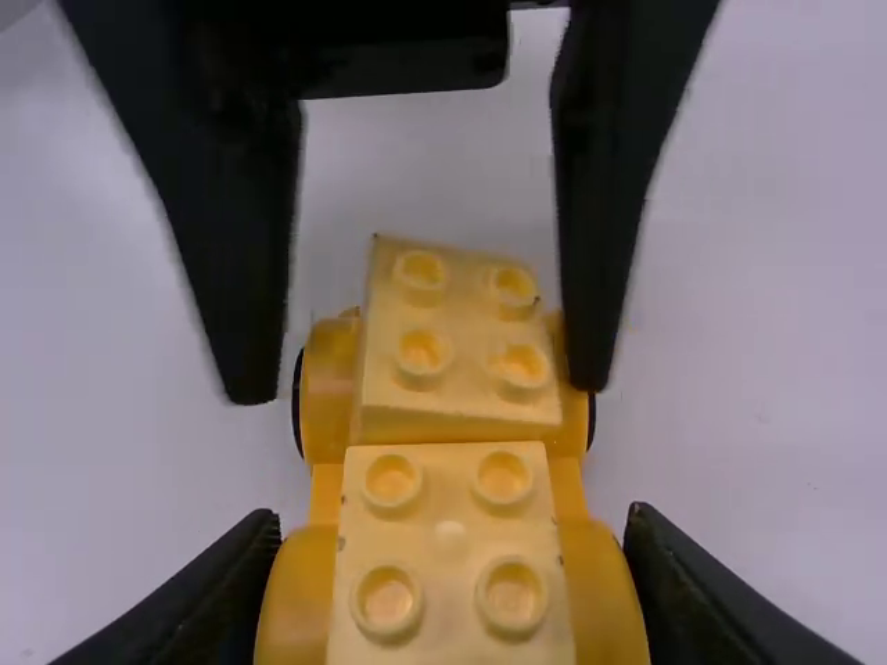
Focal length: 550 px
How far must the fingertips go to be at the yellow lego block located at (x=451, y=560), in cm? 2.3
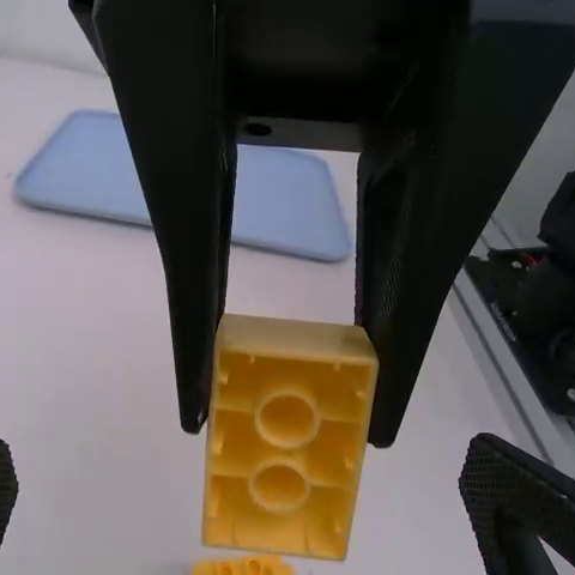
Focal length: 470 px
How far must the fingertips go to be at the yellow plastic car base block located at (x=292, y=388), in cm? 2.0
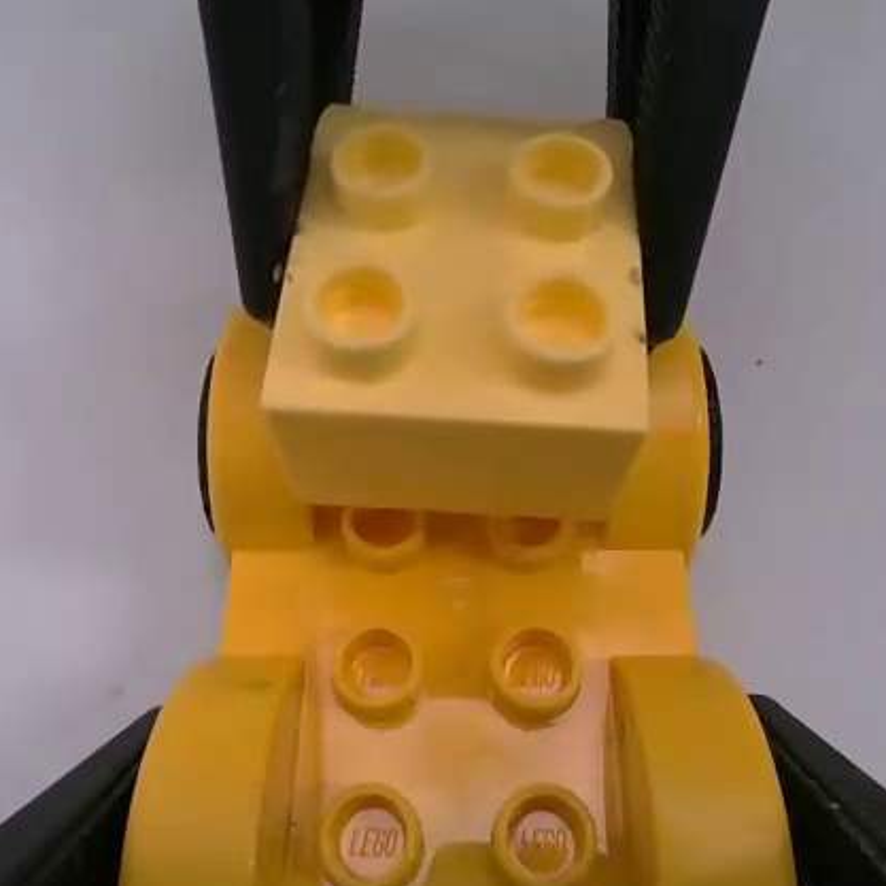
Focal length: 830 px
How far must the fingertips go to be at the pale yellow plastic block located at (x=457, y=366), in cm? 4.8
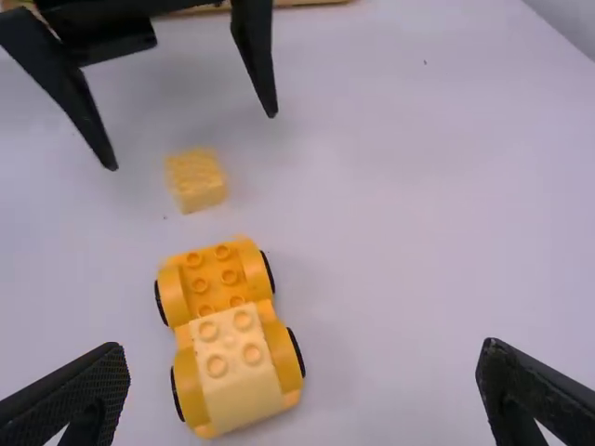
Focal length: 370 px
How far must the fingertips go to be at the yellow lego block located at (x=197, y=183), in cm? 16.4
